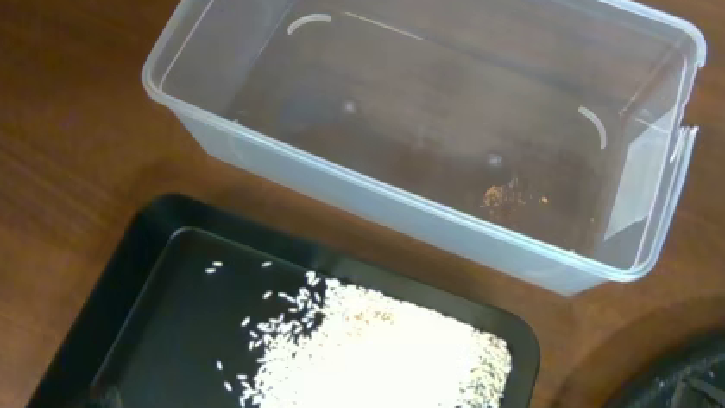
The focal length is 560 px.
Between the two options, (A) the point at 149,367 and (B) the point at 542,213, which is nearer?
(A) the point at 149,367

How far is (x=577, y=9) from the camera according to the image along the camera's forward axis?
1.214 feet

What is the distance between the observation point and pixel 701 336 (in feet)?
1.211

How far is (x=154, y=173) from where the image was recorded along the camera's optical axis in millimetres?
428

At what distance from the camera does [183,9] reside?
358 mm

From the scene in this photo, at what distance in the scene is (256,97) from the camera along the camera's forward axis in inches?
17.67

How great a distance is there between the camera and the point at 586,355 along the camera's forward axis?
369 mm

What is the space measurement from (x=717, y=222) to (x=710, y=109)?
0.100 metres

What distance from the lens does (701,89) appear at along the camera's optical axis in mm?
449

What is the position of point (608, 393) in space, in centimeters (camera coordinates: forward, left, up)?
(35.9, -16.4, -12.6)

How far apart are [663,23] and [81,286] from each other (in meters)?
0.425

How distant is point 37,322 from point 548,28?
1.336 feet

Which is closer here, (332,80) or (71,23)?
(332,80)

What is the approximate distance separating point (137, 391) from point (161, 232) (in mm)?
104

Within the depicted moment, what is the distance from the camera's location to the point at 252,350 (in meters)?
0.373

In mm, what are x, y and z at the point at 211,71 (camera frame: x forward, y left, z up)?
(409, 107, 94)

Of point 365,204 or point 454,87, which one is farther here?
point 454,87

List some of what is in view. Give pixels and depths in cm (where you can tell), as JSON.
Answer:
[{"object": "shallow black tray", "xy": [159, 299], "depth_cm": 38.8}, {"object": "clear tub", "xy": [418, 92]}]
